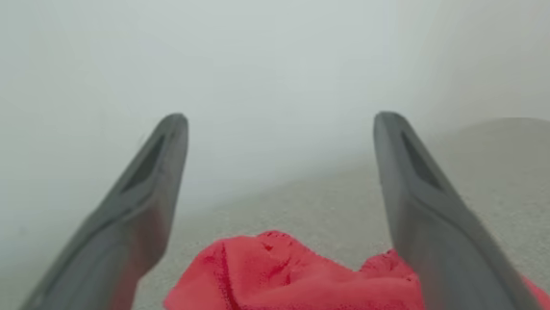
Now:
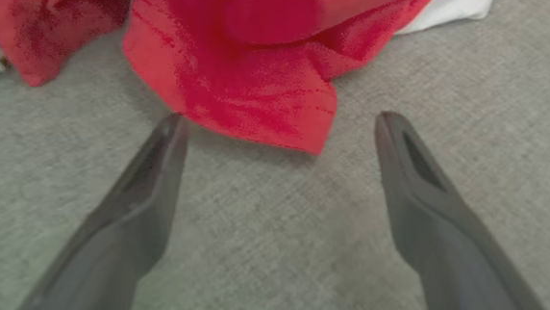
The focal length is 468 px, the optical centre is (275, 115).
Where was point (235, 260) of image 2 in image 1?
out of view
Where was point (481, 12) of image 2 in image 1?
out of view
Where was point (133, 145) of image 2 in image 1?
out of view
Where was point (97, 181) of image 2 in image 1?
out of view
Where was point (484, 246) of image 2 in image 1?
on the gripper
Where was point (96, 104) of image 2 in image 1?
out of view
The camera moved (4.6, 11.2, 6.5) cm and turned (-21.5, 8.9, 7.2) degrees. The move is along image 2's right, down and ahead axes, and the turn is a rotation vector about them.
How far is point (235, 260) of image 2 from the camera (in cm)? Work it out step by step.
Match in image 1: out of view, so can't triangulate
Depth ≈ 11.6 cm
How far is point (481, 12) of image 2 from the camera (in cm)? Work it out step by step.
Match in image 1: out of view, so can't triangulate
Depth ≈ 18.3 cm
